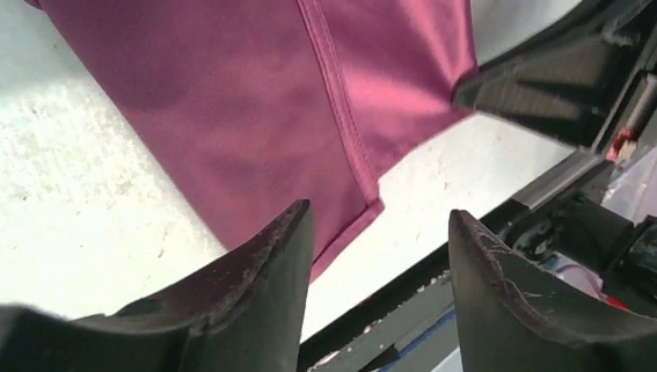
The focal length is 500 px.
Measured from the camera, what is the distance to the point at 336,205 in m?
0.254

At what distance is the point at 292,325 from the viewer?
0.382 feet

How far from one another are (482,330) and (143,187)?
5.54 inches

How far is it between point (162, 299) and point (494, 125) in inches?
11.59

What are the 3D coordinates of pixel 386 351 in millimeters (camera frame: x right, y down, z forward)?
(45, 125, 380)

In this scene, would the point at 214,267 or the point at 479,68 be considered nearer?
the point at 214,267

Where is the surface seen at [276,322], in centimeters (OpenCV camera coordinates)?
(-1.0, 2.6, 10.0)

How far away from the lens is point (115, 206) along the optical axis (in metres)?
0.190

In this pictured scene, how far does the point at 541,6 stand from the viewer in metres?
0.305

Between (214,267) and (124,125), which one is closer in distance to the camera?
(214,267)

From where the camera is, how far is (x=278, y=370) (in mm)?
103

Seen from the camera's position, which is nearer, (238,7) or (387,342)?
(238,7)

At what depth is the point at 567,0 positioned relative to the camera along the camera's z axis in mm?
323

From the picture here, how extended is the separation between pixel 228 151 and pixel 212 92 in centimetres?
2.6

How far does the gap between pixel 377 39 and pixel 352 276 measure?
15.0cm

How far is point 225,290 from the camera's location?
0.288 feet

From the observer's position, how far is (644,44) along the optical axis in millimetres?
217

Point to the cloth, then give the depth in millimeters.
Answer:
(240, 43), 184 millimeters
